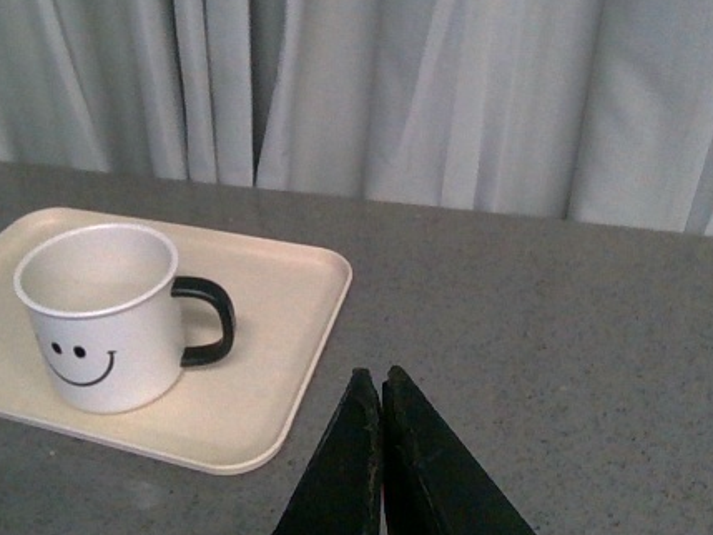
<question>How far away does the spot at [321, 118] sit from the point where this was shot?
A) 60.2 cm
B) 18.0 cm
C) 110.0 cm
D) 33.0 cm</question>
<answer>A)</answer>
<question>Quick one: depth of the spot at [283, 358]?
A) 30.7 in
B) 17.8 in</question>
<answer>B)</answer>
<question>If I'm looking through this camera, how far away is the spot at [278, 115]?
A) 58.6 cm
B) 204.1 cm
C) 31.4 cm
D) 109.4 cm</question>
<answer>A)</answer>
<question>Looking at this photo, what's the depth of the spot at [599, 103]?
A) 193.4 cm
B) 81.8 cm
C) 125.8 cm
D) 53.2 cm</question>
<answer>D)</answer>
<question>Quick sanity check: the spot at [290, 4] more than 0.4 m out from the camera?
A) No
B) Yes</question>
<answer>B)</answer>
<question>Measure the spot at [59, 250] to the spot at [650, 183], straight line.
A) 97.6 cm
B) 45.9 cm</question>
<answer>B)</answer>
